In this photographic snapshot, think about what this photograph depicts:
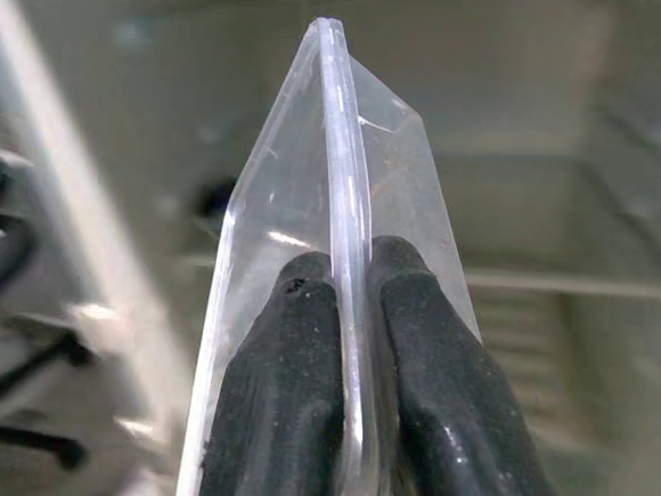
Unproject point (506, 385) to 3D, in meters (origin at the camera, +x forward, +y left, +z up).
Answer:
(0.061, -0.023, -0.018)

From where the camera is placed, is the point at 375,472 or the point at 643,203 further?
the point at 643,203

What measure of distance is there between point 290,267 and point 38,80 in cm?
25.5

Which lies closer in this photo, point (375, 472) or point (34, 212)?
point (375, 472)

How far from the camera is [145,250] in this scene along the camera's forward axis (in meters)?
0.35

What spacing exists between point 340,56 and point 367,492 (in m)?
0.10

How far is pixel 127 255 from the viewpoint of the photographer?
0.34 metres

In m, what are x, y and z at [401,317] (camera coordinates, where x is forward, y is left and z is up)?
(0.067, -0.010, -0.010)

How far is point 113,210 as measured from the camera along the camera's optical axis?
0.32m

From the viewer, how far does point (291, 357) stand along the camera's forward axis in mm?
61

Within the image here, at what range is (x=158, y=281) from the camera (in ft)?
1.23

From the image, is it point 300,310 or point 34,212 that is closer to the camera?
point 300,310

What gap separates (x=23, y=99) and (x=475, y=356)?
0.29 meters

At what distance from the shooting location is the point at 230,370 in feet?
0.21

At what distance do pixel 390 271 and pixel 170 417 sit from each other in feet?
1.30

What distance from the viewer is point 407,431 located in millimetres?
59

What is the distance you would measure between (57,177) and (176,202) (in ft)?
0.38

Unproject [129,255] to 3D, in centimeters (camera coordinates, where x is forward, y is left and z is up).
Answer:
(33.9, 15.1, -0.6)

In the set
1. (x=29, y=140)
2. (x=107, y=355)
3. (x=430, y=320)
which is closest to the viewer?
(x=430, y=320)

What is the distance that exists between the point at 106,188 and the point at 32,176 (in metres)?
0.05

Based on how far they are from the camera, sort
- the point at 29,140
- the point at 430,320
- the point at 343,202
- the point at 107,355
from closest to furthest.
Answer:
the point at 430,320 → the point at 343,202 → the point at 29,140 → the point at 107,355

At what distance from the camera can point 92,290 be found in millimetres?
320

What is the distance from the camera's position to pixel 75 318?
0.33m
